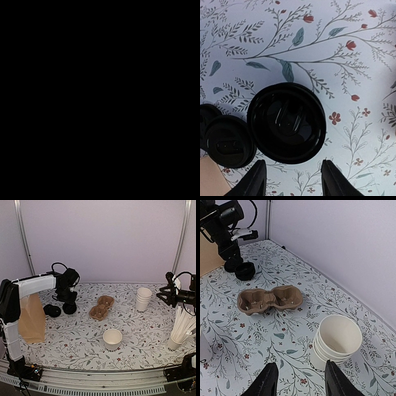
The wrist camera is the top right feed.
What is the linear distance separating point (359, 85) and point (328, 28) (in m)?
0.093

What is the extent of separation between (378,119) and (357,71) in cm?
7.5

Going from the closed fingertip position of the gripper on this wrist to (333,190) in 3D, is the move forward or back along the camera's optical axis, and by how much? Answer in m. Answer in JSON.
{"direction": "back", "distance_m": 0.028}

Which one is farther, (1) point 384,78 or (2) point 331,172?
(1) point 384,78

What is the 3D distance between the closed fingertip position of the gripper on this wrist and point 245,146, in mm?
104

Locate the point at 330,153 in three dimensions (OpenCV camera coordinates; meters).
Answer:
(0.046, 0.079, 0.186)

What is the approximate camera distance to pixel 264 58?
0.641 feet

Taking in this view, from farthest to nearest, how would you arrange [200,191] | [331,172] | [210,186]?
1. [210,186]
2. [200,191]
3. [331,172]

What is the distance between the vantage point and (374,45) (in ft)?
0.573

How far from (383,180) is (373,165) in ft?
0.139

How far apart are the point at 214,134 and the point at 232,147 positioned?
3.3 cm

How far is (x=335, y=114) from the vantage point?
18.4cm

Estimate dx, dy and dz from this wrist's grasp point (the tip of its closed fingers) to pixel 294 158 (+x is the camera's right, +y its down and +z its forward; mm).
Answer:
(-1, 16, 49)

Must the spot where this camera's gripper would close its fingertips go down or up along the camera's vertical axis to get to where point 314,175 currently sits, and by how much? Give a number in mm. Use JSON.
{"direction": "down", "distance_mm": 68}

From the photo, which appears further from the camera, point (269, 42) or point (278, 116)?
point (269, 42)

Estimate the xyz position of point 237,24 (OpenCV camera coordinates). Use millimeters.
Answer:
(-104, -127, 201)

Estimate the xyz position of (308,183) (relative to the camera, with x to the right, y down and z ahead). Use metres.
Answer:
(0.017, 0.133, 0.191)

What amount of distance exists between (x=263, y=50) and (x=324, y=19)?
103 millimetres

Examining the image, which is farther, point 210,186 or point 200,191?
point 210,186

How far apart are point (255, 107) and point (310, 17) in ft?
0.500

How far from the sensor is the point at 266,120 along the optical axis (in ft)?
0.518

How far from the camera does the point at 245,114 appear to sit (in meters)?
0.201

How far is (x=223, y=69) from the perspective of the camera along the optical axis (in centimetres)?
20.5

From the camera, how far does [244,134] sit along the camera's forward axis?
0.174 meters

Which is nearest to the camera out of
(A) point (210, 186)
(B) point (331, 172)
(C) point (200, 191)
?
(B) point (331, 172)

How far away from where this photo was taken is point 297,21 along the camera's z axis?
7.41 inches

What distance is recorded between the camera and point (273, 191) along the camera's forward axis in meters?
0.198
